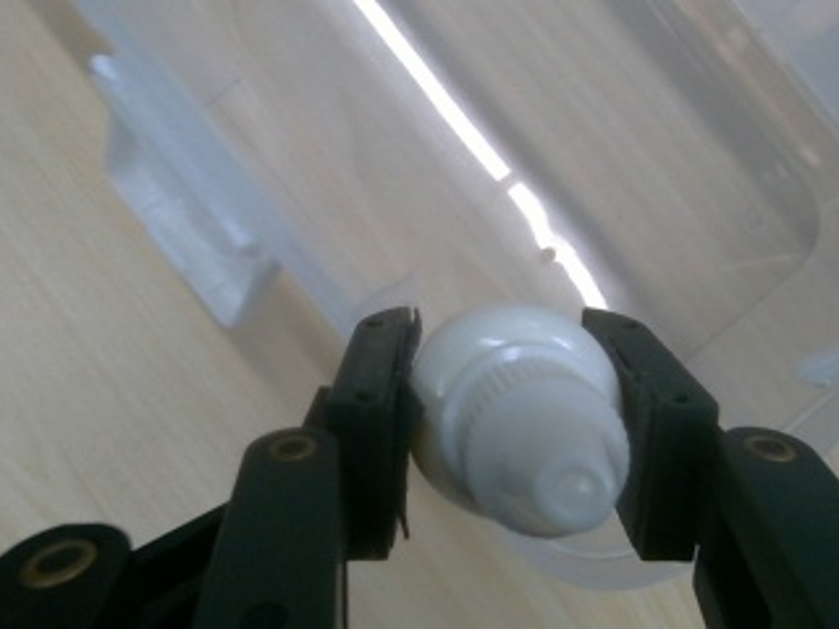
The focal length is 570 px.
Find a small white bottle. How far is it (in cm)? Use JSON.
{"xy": [517, 410], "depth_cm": 7.3}
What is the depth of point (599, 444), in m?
0.070
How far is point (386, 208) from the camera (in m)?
0.240
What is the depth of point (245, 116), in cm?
24.1
